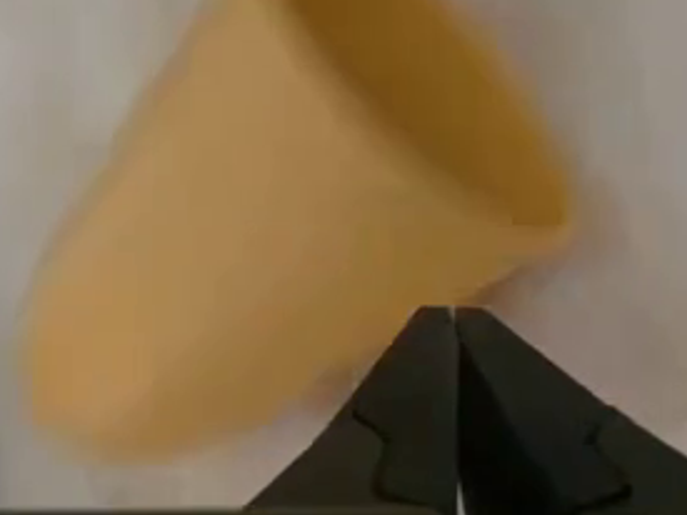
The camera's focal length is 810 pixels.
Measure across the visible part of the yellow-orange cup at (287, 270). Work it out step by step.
Actual span ~ 11.9 cm
Endpoints: (174, 453), (452, 7)
Span in pixels = sqrt((452 - 174)**2 + (453 - 7)**2) = 526 px
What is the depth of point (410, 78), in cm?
18.3
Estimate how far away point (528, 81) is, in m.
0.19
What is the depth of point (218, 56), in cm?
14.3
